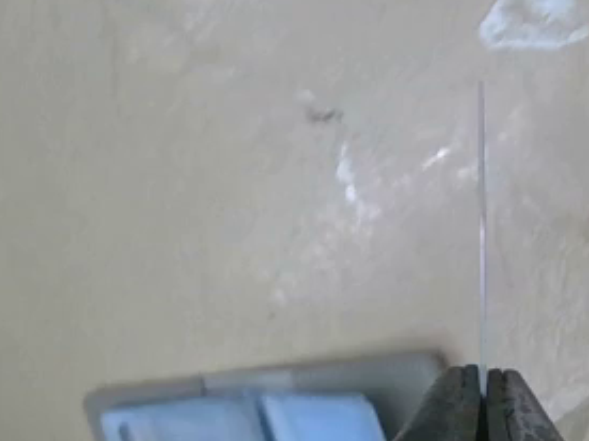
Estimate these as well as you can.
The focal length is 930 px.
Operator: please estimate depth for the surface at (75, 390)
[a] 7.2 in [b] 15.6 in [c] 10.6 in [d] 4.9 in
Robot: b
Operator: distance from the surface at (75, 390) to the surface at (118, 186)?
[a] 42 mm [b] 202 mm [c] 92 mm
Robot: c
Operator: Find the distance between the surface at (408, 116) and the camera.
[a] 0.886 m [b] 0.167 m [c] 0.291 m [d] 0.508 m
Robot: c
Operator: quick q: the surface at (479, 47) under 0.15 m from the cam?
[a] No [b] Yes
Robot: a
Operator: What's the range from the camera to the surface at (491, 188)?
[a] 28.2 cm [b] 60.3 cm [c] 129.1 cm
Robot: a
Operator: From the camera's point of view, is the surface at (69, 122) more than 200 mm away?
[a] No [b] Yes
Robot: b
